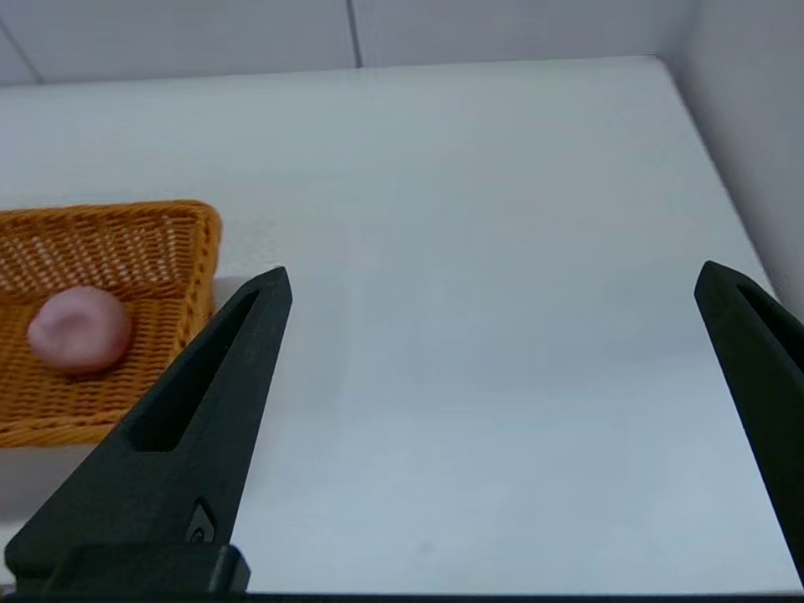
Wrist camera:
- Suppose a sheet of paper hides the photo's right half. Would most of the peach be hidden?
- No.
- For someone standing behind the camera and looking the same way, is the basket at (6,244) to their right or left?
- Left.
